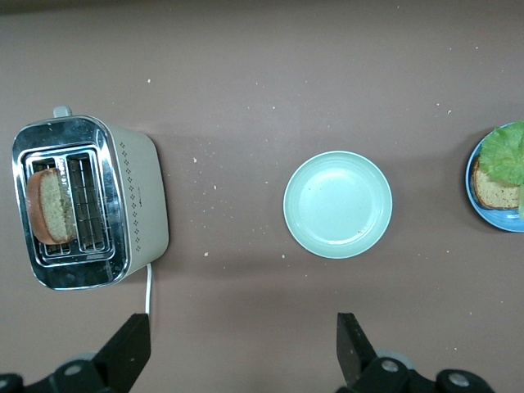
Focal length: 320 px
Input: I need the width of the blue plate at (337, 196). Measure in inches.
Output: 7.8
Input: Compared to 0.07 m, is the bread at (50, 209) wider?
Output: no
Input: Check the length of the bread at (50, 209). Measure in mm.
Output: 98
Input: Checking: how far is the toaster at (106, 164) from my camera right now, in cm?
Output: 44.0
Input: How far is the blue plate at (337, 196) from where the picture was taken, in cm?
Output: 59.7
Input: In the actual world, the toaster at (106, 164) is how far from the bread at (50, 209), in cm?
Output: 9.3
